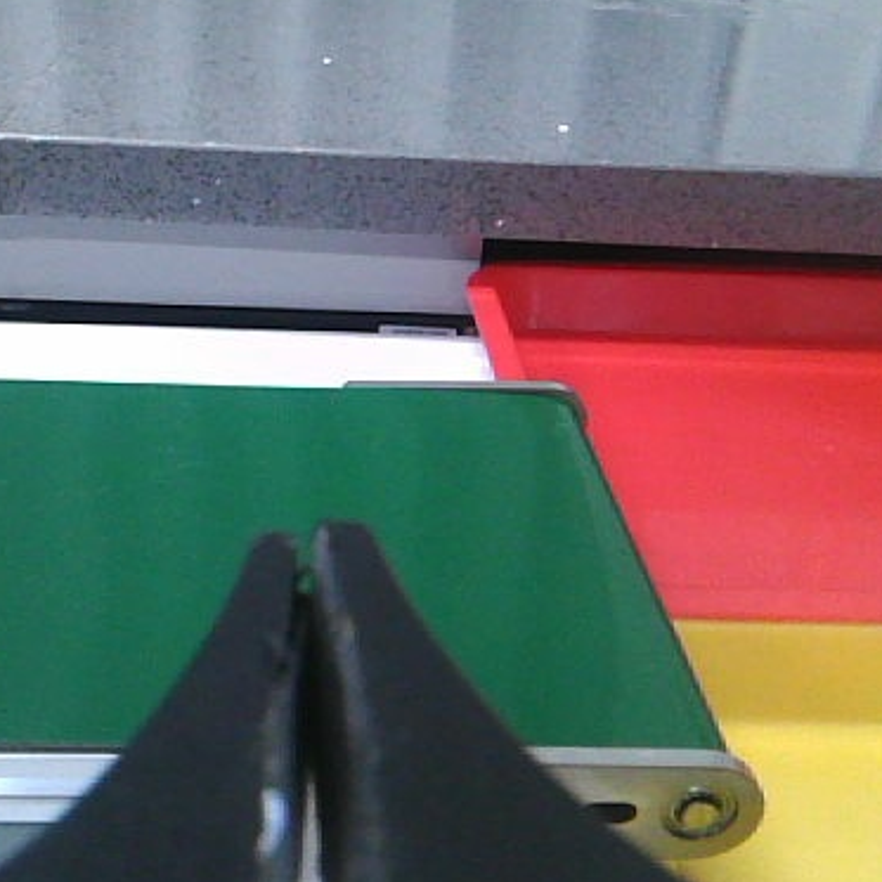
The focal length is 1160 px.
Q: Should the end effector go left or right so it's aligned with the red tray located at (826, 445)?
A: The side of the gripper that the red tray located at (826, 445) is on is the right.
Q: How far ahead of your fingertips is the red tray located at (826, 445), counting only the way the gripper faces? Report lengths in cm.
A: Counting only the direction the gripper points, the red tray located at (826, 445) is ahead of the jaw tips by 34 centimetres.
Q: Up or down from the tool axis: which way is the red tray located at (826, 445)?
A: For pointing at the red tray located at (826, 445), the required vertical shift in the gripper's own frame is down.
